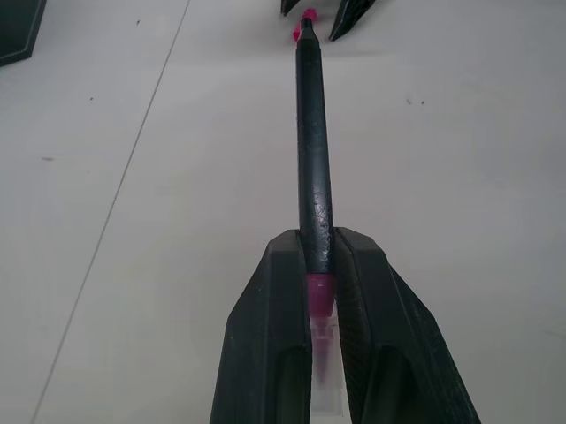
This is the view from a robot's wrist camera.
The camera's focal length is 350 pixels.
Would you say the marker seen at (x=315, y=132) lies more than 3 inches from where the camera is?
A: Yes B: No
Answer: A
what depth is the surface at (x=35, y=397) at
A: 3.9 inches B: 1.8 inches C: 8.6 inches
Answer: C
Is the distance from the camera to the surface at (x=370, y=406) greater than the distance to the surface at (x=118, y=268)?
A: Yes B: No
Answer: B
From the camera's viewpoint, is the surface at (x=324, y=319) closer in than the surface at (x=268, y=295)?
A: Yes B: No
Answer: B
How big is the depth gap between the surface at (x=95, y=261) and the surface at (x=340, y=317)?
A: 6.6 inches B: 3.7 inches
Answer: A
Report the point-to-point distance between the surface at (x=118, y=268) and the surface at (x=324, y=319).
A: 16.4 inches B: 7.7 inches
Answer: B
